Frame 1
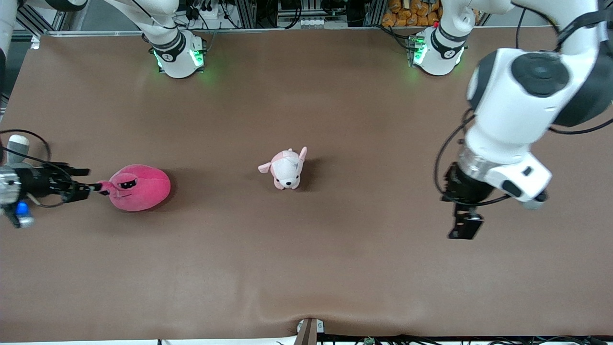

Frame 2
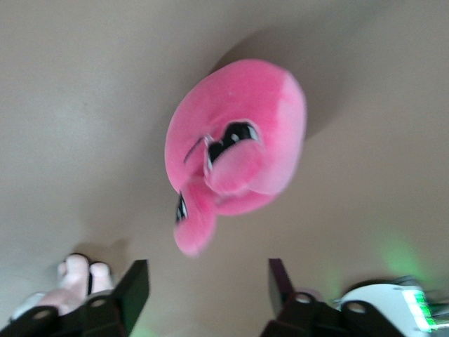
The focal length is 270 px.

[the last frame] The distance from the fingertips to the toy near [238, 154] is 0.088 m.
